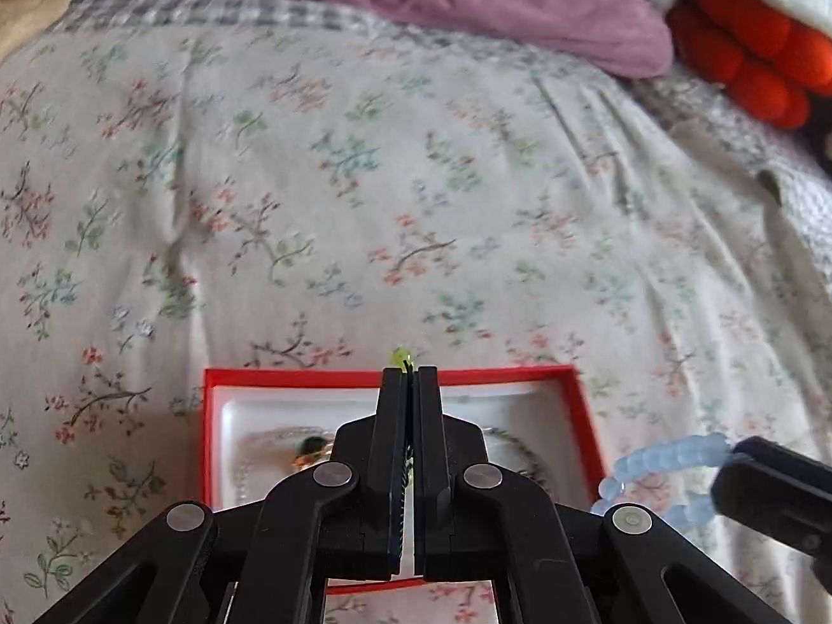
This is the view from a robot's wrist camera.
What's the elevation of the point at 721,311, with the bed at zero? roughly 0 millimeters
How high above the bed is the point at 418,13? roughly 21 millimeters
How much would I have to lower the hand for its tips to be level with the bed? roughly 117 millimeters
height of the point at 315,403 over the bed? roughly 35 millimeters
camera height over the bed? roughly 238 millimeters
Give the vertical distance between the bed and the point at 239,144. roughly 27 millimeters
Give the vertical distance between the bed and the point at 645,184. roughly 21 millimeters
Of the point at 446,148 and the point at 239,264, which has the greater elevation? the point at 446,148
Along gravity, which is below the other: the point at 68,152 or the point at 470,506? the point at 68,152
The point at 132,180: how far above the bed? roughly 20 millimeters
